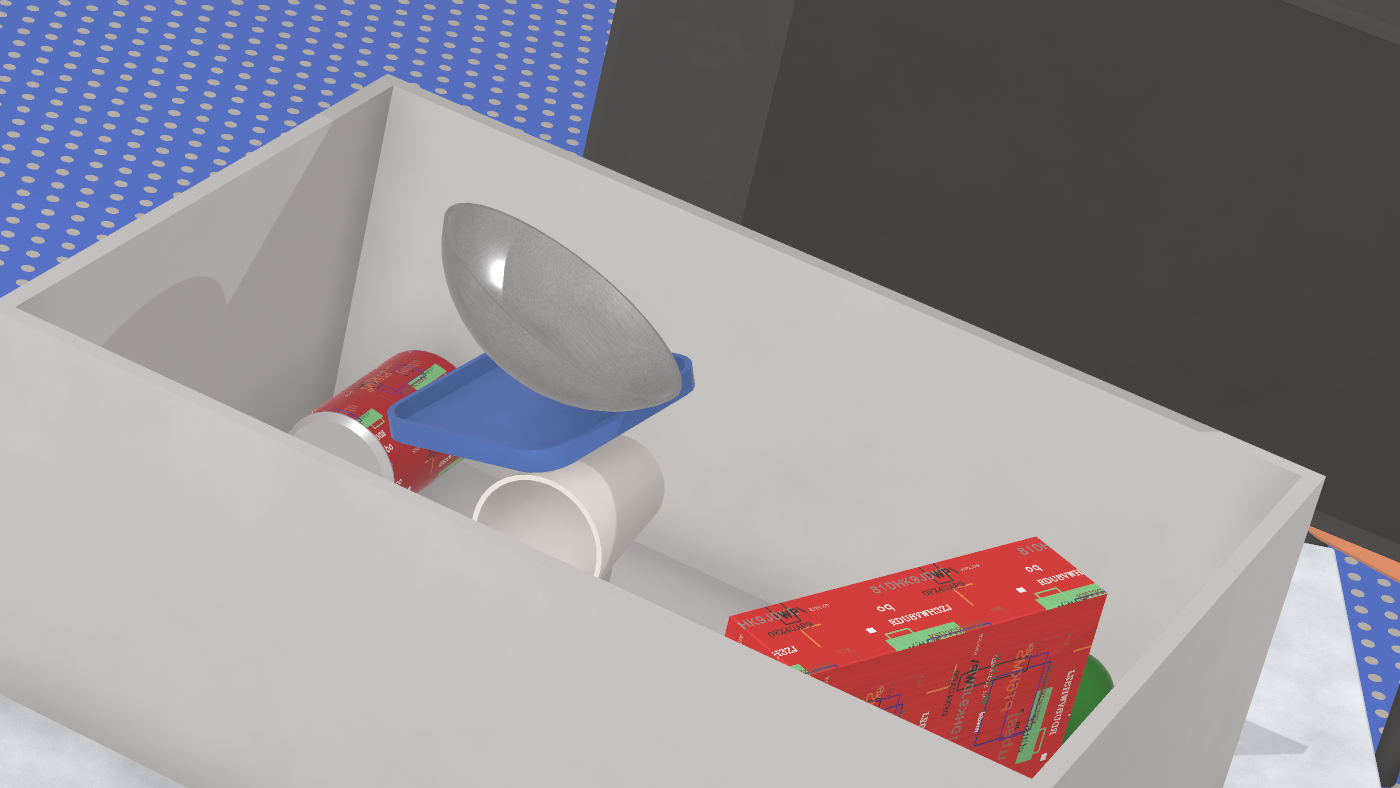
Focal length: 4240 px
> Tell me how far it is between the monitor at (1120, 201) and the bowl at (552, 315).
0.34 meters
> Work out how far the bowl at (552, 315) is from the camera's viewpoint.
2.37 meters
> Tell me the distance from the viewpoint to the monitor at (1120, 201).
2.44 meters
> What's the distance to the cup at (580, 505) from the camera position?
2.28 meters
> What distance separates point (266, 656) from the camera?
2.15 meters
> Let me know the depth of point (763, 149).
2.53 meters
